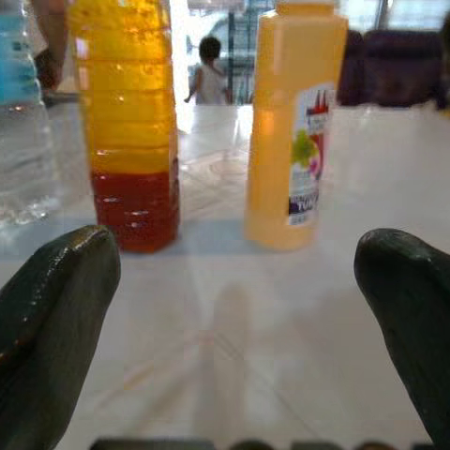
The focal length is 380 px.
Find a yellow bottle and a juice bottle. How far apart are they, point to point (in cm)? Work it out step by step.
Yellow bottle: pixel (293, 123), depth ≈ 24.1 cm
Juice bottle: pixel (127, 123), depth ≈ 23.6 cm
Difference across the image ≈ 10.3 cm
Depth difference = 24.1 − 23.6 = 0.5 cm
Distance = √(difference across the image² + depth difference²) = √(10.3² + 0.5²) = 10.3 cm
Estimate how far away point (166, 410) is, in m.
0.156
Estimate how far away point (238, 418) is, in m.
0.154
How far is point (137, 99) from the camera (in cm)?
23.0
